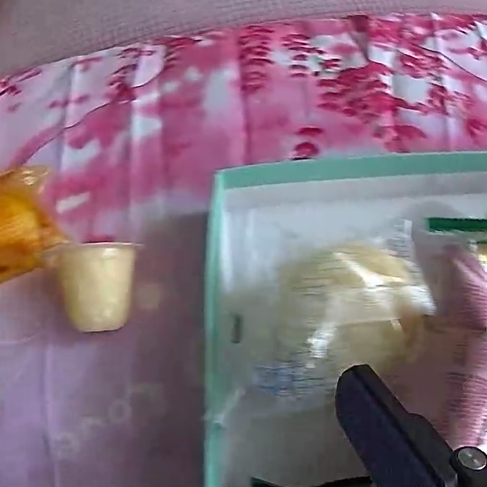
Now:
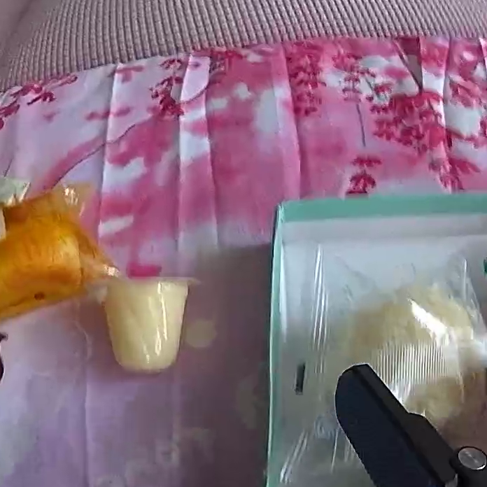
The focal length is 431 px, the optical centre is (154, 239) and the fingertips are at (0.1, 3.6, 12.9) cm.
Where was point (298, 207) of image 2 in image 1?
[238, 174]
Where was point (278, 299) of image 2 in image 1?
[218, 259]
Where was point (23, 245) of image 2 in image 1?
out of view
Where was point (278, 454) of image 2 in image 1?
[218, 404]
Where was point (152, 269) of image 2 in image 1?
[105, 239]
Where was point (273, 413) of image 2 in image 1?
[211, 362]
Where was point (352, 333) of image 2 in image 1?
[281, 283]
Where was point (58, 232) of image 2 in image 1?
[17, 208]
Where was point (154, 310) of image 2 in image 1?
[103, 276]
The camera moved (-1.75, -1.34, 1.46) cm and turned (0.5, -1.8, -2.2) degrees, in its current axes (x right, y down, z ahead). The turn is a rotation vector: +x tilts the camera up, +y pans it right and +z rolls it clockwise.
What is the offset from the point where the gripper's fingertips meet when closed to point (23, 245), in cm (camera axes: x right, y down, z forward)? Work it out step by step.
In image 1: out of view, so can't triangulate
Depth ≈ 19.2 cm
Right of the camera ≈ -6.0 cm
Down from the camera ≈ 0.3 cm
Offset = (right, down, depth) - fingertips = (-6.0, 0.3, 19.2) - (0.1, 3.6, 12.9) = (-6.1, -3.3, 6.3) cm
Between the fingers? no
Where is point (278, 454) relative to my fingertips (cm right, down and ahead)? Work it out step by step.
In image 1: (218, 404)
Lens distortion: too large to triangulate
Depth ≈ 13.5 cm
Right of the camera ≈ 4.4 cm
Down from the camera ≈ 7.6 cm
Offset = (right, down, depth) - fingertips = (4.4, 7.6, 13.5) - (0.1, 3.6, 12.9) = (4.3, 4.0, 0.6) cm
Between the fingers? no
